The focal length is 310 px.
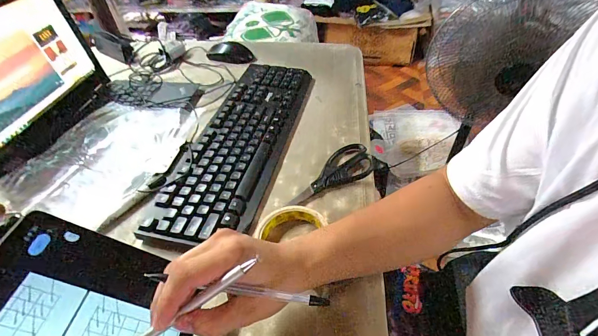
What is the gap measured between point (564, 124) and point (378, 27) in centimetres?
225.7

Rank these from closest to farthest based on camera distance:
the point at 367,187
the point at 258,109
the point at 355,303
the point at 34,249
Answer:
the point at 34,249 → the point at 355,303 → the point at 367,187 → the point at 258,109

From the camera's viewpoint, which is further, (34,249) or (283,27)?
(283,27)

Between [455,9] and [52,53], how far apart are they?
2.33 metres

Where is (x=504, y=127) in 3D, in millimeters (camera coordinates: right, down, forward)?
(191, -38, 290)

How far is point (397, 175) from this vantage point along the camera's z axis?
1400 mm

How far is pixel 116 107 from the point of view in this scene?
23.73 inches

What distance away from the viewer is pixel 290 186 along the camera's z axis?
1.512ft

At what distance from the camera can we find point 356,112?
58.7 cm

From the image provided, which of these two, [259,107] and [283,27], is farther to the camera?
[283,27]

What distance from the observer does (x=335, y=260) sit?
0.976ft

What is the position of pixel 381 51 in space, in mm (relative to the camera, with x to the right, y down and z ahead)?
(625, -884, 2369)

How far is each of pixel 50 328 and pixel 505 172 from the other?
39.3 cm

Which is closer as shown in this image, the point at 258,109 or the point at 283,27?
the point at 258,109

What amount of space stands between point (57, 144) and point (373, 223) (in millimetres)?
530

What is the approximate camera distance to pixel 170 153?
1.698ft

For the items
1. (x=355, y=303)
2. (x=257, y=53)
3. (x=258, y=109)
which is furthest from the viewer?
(x=257, y=53)

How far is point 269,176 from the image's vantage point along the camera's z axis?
1.531 feet

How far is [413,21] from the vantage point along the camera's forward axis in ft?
7.65

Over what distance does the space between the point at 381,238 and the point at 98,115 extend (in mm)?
562

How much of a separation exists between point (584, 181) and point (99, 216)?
0.52 m

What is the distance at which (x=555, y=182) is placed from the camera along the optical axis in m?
0.25

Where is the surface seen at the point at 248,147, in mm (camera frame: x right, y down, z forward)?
(-79, -33, 495)
